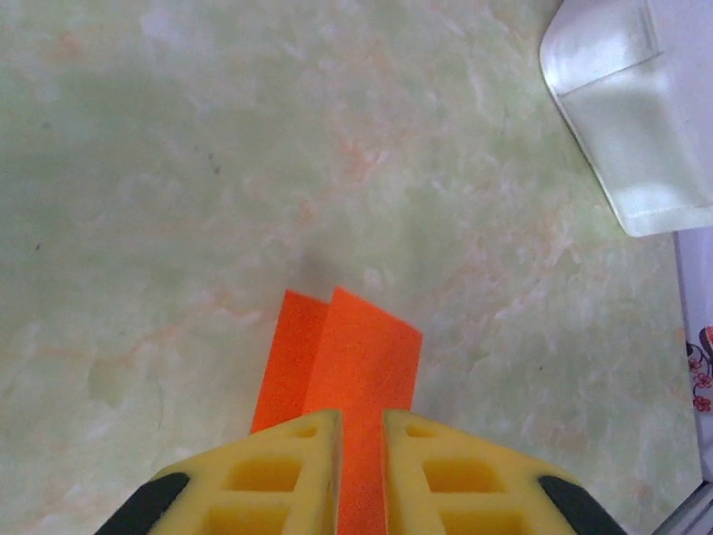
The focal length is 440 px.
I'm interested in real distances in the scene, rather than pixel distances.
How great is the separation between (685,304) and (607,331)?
26.2 cm

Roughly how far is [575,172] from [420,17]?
0.22 meters

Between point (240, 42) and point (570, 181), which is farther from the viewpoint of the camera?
point (570, 181)

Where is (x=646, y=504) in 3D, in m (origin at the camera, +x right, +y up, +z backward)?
(0.302, -0.247, -0.452)

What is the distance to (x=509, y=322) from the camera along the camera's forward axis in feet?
1.10

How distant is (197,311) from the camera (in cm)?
19.5

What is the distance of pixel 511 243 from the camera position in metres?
0.35

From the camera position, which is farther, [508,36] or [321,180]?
[508,36]

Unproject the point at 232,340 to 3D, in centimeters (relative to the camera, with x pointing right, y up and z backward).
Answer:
(-5.8, -3.4, -20.4)

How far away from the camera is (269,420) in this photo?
0.684 ft

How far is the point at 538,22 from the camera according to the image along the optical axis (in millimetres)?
409

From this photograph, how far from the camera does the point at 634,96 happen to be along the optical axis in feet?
1.21

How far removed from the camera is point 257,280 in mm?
214

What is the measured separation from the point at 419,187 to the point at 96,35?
0.624ft

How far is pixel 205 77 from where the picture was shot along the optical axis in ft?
0.68

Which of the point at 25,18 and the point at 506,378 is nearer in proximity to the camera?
the point at 25,18

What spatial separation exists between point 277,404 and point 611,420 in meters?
0.36
